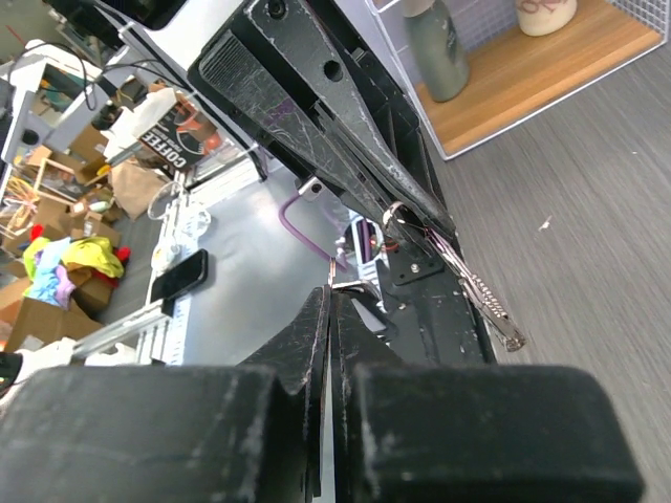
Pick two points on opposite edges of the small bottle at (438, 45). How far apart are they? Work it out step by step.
True size ≈ 6.4 cm
Edge pixels: (413, 55), (457, 38)
Size in pixels = √((457 − 413)² + (55 − 38)²) = 47 px
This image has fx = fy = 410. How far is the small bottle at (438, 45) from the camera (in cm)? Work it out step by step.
Depth = focal length × true size ÷ size in pixels = 410 × 6.4 ÷ 47 = 55.8 cm
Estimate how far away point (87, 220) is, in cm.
273.0
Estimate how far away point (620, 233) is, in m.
0.423
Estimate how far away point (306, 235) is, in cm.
66.7
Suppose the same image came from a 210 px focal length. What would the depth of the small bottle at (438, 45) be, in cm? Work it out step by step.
Depth = focal length × true size ÷ size in pixels = 210 × 6.4 ÷ 47 = 28.6 cm
